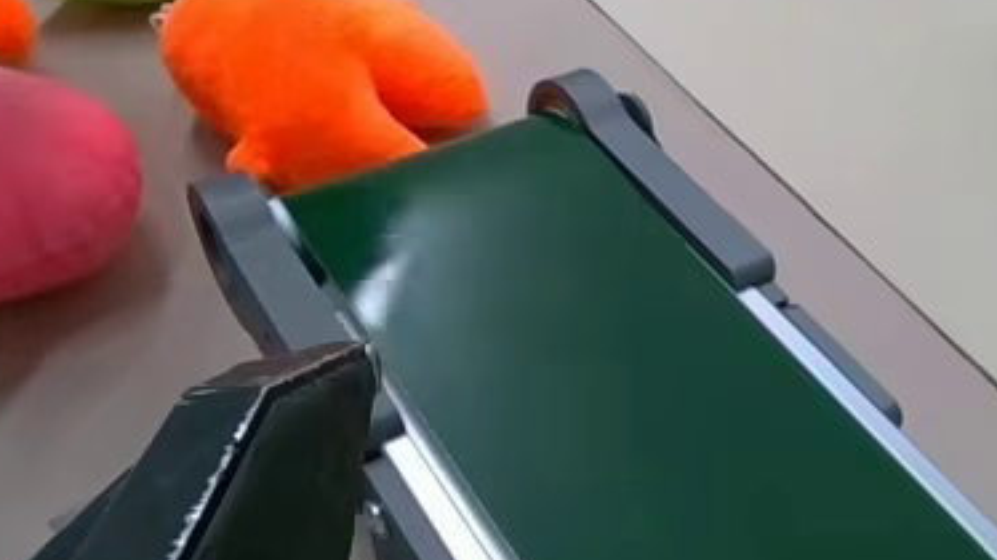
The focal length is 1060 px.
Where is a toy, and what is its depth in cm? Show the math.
Location: (313, 68)
Edges: (196, 111), (427, 18)
Apparent span = sqrt((427 - 196)^2 + (111 - 18)^2) = 249 px
Actual span: about 8.3 cm
Depth = focal length * actual span / apparent span = 1060 * 8.3 / 249 = 35.3 cm
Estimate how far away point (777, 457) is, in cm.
22.3
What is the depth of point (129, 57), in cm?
39.5
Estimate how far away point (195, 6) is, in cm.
33.8
